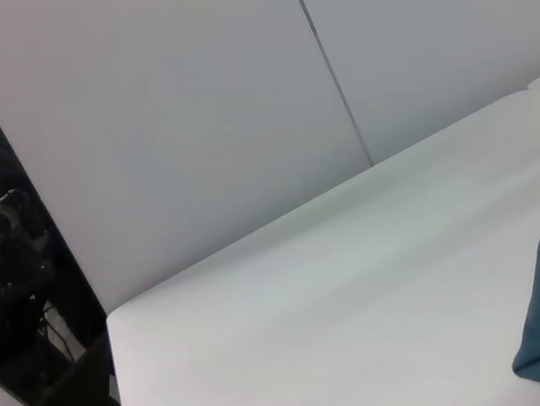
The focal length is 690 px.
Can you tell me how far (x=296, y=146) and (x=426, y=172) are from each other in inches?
8.80

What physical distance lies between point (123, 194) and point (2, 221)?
83.1 cm

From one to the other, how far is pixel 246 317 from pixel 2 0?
47.8 cm

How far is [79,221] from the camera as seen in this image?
32.23 inches

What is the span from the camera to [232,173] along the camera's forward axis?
2.912ft

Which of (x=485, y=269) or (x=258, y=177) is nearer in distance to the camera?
(x=485, y=269)

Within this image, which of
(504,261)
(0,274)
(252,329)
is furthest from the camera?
(0,274)

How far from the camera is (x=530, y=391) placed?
1.029 ft

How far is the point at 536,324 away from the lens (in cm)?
33.0

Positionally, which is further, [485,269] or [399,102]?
[399,102]

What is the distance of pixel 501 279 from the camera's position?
1.405 ft

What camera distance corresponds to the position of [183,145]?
86.4cm

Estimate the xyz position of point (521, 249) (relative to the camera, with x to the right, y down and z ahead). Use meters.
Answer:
(0.168, 0.031, 0.457)

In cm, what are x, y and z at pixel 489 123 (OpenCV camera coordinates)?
(26.0, -9.4, 80.6)

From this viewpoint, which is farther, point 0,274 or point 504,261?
point 0,274

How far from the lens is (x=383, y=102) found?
0.932 meters

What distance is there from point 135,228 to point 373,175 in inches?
11.62

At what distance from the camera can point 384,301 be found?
48.0 cm

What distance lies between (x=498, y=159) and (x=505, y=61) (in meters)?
0.357

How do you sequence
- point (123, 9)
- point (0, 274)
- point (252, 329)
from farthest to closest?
point (0, 274)
point (123, 9)
point (252, 329)

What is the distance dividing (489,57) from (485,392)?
725 millimetres

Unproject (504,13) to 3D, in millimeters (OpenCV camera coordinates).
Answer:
(328, -266, 954)

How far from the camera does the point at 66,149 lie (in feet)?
2.669
